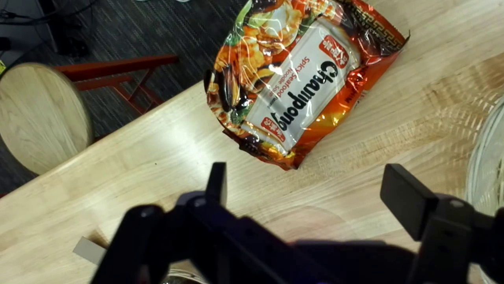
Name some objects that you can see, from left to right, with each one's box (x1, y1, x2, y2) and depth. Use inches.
1. round wooden stool: [0, 63, 94, 174], 30.8 in
2. red wooden chair: [54, 55, 178, 114], 34.9 in
3. orange noodle packet: [205, 0, 407, 170], 9.8 in
4. round woven bowl: [466, 97, 504, 284], 9.3 in

